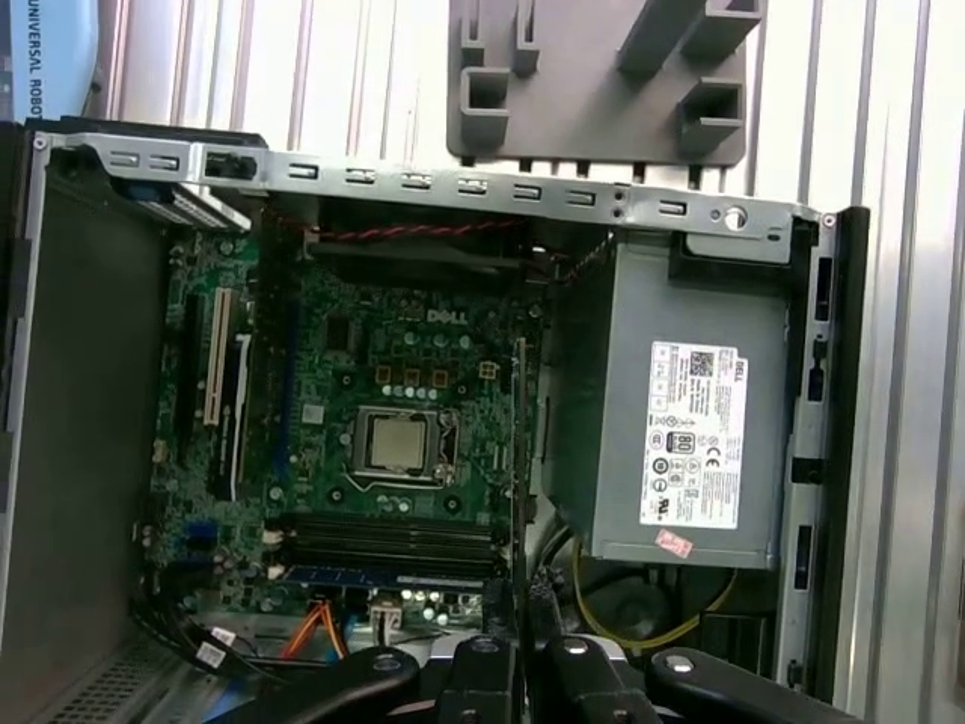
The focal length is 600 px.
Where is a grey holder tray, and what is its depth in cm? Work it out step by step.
Pixel: (628, 82)
Edge pixels: (448, 82), (744, 82)
Apparent span = 744 - 448 = 296 px
Actual span ≈ 18.9 cm
Depth = focal length × actual span / apparent span = 600 × 18.9 / 296 = 38.3 cm
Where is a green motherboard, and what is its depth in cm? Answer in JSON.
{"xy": [323, 395], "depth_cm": 38.7}
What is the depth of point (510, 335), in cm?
39.4
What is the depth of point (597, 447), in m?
0.259
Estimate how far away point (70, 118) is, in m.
0.259
